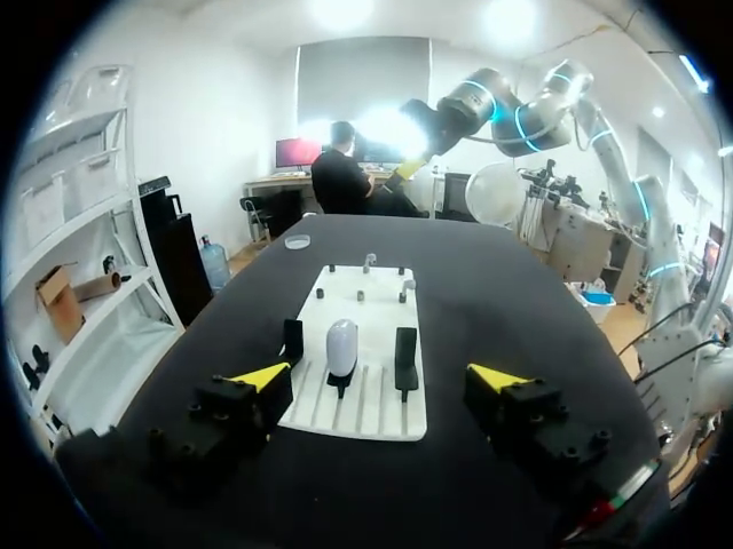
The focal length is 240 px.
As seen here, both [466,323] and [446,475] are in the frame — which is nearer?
[446,475]

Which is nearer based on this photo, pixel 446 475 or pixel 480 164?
pixel 446 475

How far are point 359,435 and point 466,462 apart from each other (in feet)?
0.315

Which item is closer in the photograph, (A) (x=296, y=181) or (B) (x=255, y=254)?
(A) (x=296, y=181)

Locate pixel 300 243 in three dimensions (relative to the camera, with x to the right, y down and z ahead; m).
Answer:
(-0.182, -0.087, 0.547)

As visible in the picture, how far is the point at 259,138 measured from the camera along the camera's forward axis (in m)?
2.188

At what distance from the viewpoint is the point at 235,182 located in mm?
2019

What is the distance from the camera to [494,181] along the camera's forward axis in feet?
3.268

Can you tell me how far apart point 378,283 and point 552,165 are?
228.7 centimetres

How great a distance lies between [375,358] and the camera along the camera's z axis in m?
0.250

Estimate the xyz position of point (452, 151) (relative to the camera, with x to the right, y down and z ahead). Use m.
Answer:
(0.868, -1.478, 2.397)

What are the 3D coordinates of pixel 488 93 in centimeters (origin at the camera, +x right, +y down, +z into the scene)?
(21.2, -35.8, 32.1)

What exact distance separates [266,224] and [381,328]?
2.218 m

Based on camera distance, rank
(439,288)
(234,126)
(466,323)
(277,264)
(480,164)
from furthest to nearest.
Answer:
(480,164) → (234,126) → (277,264) → (439,288) → (466,323)

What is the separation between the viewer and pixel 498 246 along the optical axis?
56.4 cm

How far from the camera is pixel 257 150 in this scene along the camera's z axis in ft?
7.273

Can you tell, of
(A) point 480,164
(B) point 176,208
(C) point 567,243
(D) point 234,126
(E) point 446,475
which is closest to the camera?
(E) point 446,475

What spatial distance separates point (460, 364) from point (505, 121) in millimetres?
441

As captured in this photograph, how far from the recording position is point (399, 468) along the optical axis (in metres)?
0.149

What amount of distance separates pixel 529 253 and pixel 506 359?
41.2cm

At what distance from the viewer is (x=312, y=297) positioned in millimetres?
346

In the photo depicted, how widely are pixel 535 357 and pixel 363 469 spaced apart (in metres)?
0.238

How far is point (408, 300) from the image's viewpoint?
34.6 cm
